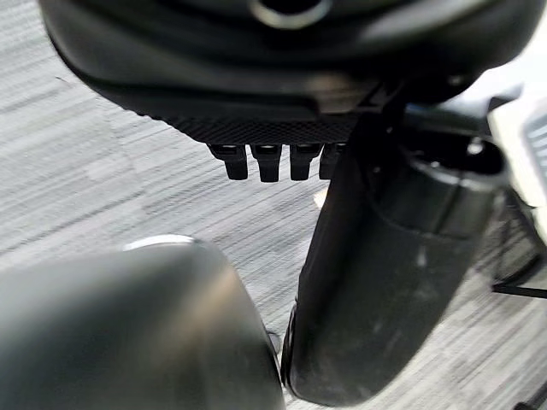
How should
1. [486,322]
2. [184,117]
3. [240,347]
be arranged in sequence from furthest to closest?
[486,322]
[240,347]
[184,117]

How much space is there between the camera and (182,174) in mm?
598

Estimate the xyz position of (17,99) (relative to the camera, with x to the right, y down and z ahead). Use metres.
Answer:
(-0.584, -0.251, 0.551)

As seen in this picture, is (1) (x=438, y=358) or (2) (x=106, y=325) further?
(1) (x=438, y=358)

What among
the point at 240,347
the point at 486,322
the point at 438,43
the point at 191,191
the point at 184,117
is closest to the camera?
the point at 438,43

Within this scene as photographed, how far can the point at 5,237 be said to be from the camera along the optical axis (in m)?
0.520

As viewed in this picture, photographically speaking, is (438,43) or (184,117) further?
(184,117)

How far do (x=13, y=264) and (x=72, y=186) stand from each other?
19.0cm

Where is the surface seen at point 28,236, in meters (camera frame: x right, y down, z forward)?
(-0.530, 0.042, 0.529)

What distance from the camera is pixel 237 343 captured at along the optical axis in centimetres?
10.0

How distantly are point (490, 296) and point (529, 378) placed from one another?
0.863 ft

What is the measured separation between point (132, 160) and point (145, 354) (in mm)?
615

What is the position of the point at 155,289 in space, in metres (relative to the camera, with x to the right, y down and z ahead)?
(-0.047, 0.027, 0.093)

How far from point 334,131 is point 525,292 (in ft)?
2.986

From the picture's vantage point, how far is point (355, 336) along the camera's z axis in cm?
6.3

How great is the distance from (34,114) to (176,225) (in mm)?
385

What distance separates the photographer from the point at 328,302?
0.062 meters

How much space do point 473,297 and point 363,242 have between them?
858mm

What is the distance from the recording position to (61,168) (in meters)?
0.554

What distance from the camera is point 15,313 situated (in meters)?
0.076

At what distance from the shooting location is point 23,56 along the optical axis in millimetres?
564

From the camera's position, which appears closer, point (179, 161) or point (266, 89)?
point (266, 89)

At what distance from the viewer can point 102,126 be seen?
22.77 inches
